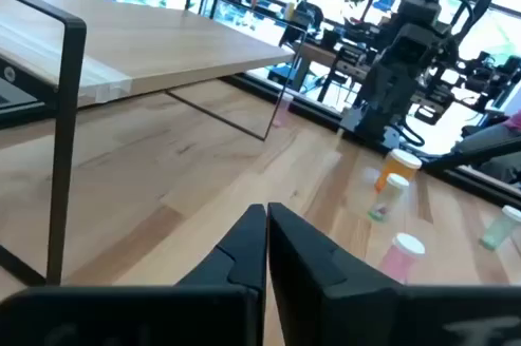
The horizontal offset in the image from the tool tip to the pink bottle located at column 407, row 249 is 5.6 inches right.
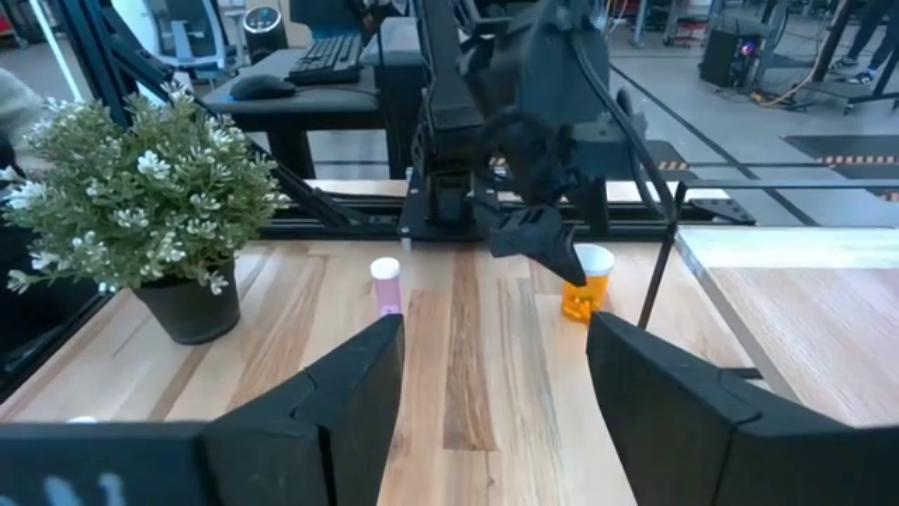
The horizontal offset in the image from the tool tip to the pink white-capped bottle located at column 385, row 266 is 3.0 inches left.
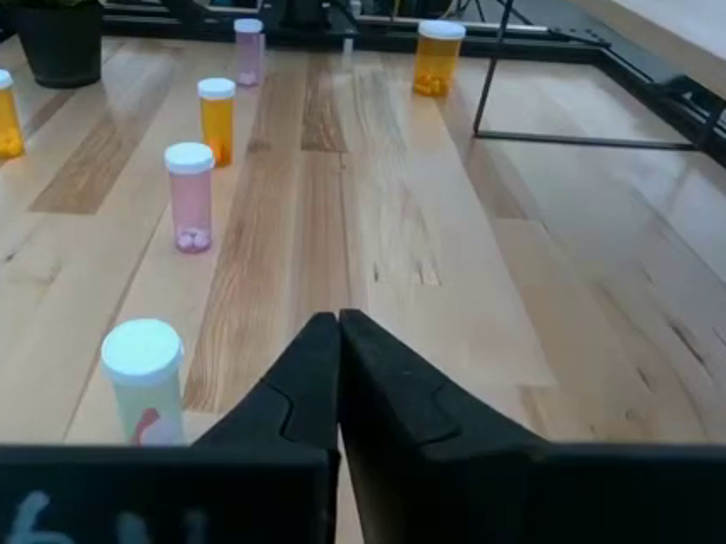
The horizontal offset in the image from the tool tip to the pink bottle located at column 189, row 156 is 2.5 inches left.
